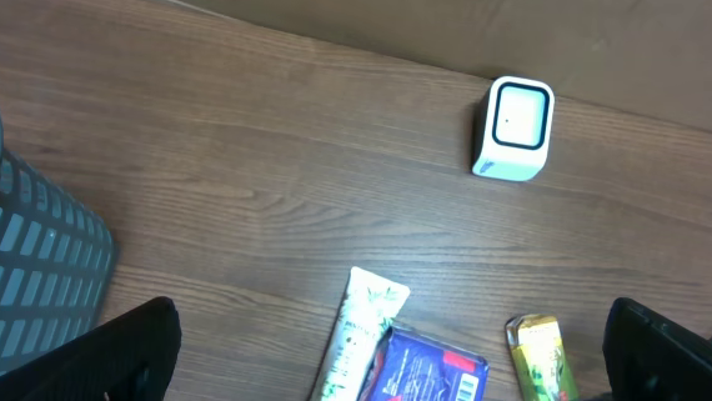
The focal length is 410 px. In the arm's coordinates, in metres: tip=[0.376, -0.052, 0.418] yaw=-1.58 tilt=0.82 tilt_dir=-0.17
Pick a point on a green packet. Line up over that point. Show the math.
Green packet: pixel (531, 331)
Going straight down, the gripper lands at: (323, 321)
Offset right in the image ≈ 0.239 m
Offset up in the image ≈ -0.011 m
Image right, in the arm's axes = (cos(yaw), sin(yaw)) = (cos(-1.58), sin(-1.58)) = (-0.009, -1.000)
Image up, in the arm's axes = (-sin(yaw), cos(yaw)) = (1.000, -0.009)
Move = offset right · image right + offset up · image up = 0.239 · (-0.009, -1.000) + (-0.011) · (1.000, -0.009) = (-0.013, -0.239) m
Goal = tip + move = (0.376, -0.052) + (-0.013, -0.239) = (0.363, -0.291) m
Length of the move = √((-0.013)² + (-0.239)²) = 0.239 m
Lined up before the move (within 0.02 m)? 0.239 ≥ 0.02, so no
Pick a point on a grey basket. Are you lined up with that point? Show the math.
Grey basket: pixel (49, 244)
Going straight down, the gripper lands at: (323, 321)
Offset right in the image ≈ -0.235 m
Offset up in the image ≈ 0.057 m
Image right, in the arm's axes = (cos(yaw), sin(yaw)) = (cos(-1.58), sin(-1.58)) = (-0.009, -1.000)
Image up, in the arm's axes = (-sin(yaw), cos(yaw)) = (1.000, -0.009)
Move = offset right · image right + offset up · image up = -0.235 · (-0.009, -1.000) + 0.057 · (1.000, -0.009) = (0.059, 0.234) m
Goal = tip + move = (0.376, -0.052) + (0.059, 0.234) = (0.435, 0.182) m
Length of the move = √(0.059² + 0.234²) = 0.241 m
Lined up (within 0.02 m)? 0.241 ≥ 0.02, so no
